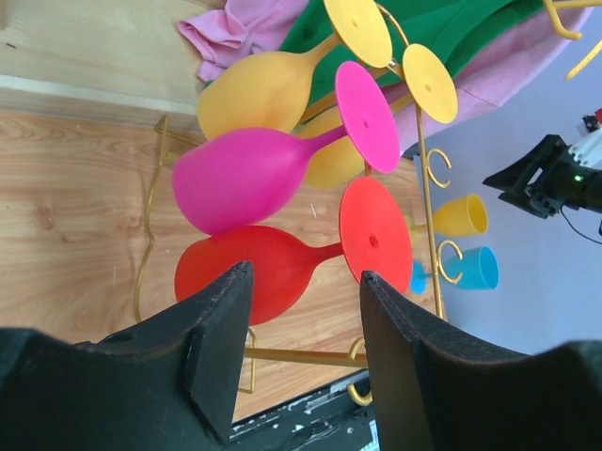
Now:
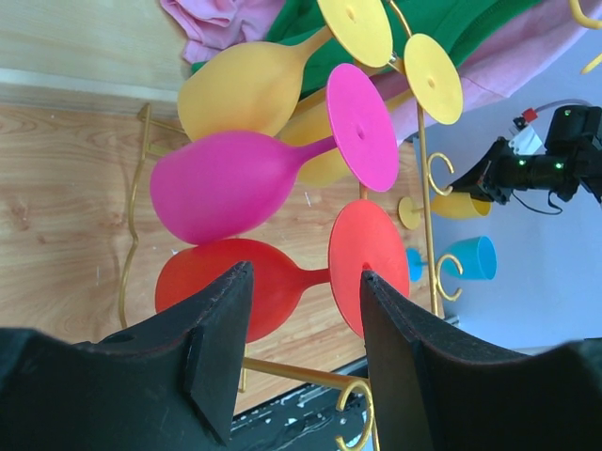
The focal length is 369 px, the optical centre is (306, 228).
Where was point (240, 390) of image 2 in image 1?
[244, 390]
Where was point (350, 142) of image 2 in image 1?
[356, 126]
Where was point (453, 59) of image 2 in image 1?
[449, 70]
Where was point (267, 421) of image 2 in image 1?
[275, 426]
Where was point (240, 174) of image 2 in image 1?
[256, 163]
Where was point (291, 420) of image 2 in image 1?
[298, 426]
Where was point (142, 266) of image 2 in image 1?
[156, 267]
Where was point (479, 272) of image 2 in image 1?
[481, 282]
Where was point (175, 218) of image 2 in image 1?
[195, 207]
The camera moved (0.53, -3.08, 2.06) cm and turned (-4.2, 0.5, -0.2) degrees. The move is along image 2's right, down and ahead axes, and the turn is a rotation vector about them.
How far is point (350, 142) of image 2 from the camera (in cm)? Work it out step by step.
Match in image 1: (356, 126)
Lens distortion: small
Without the rotation = (356, 126) rotated by (4.2, -0.5, 0.2) degrees = (354, 97)
Shift in y = 97 - 142 = -45 px
Pixels from centre = 97 - 228 = -131 px
Depth = (focal length * move down - pixels from centre * move ahead) / shift = (369 * (-3.08) - (-131) * 2.06) / (-45) = (-1136.52 - (-269.86)) / (-45) = -866.66 / (-45) = 19.3 cm
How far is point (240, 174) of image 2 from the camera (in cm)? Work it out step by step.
Match in image 1: (256, 163)
Lens distortion: small
Without the rotation = (256, 163) rotated by (4.2, -0.5, 0.2) degrees = (252, 134)
Shift in y = 134 - 174 = -40 px
Pixels from centre = 134 - 228 = -94 px
Depth = (focal length * move down - pixels from centre * move ahead) / shift = (369 * (-3.08) - (-94) * 2.06) / (-40) = (-1136.52 - (-193.64)) / (-40) = -942.88 / (-40) = 23.6 cm
